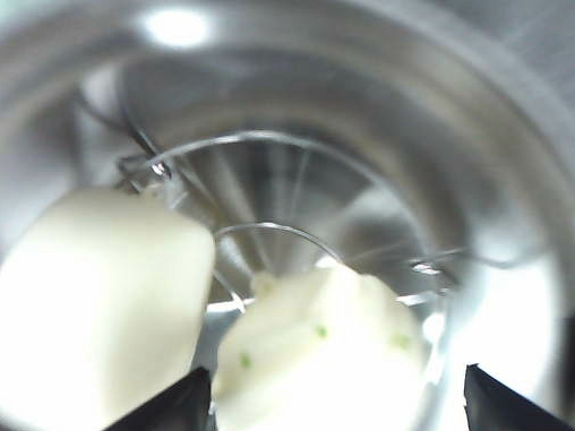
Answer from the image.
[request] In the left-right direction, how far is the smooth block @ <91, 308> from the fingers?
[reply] left 5.1 cm
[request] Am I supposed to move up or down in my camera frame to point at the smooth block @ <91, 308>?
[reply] up
